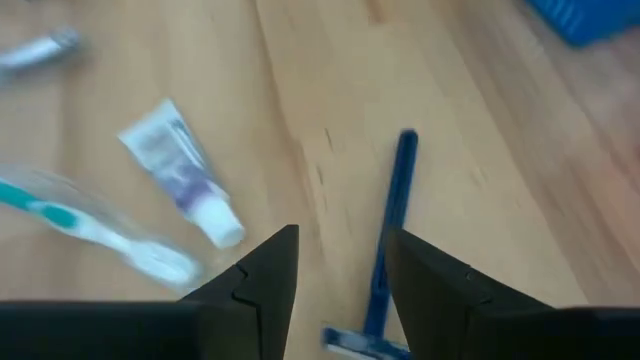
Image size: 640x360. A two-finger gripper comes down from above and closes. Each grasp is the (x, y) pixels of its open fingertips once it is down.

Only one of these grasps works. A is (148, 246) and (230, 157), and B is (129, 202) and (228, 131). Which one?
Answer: B

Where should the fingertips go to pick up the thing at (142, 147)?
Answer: [[150, 204], [223, 146]]

